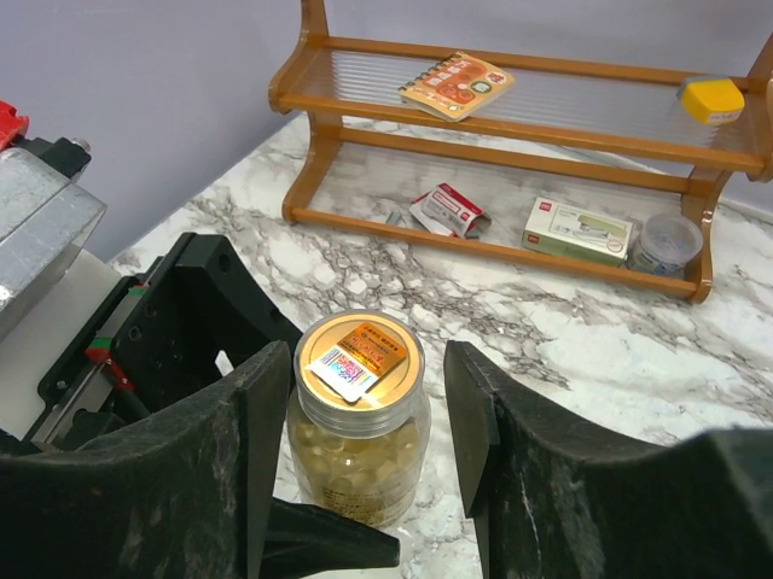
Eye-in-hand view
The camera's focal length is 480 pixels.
### Please estimate the real-world length of the white carton at pixel (579, 229), taking its longest visible dimension.
1: 11 centimetres 2: 22 centimetres 3: 16 centimetres
1

### Hey, how wide's the round grey tin at pixel (664, 243)?
1: 6 centimetres 2: 11 centimetres 3: 2 centimetres 4: 3 centimetres
1

### Identify the one closer to the camera: the small yellow box at pixel (709, 98) or the white carton at pixel (579, 229).
1: the small yellow box 2: the white carton
1

### Which of the spiral notebook at pixel (458, 85) and the red-and-white packet at pixel (445, 209) is at the front, depth-wise?
1: the spiral notebook 2: the red-and-white packet
1

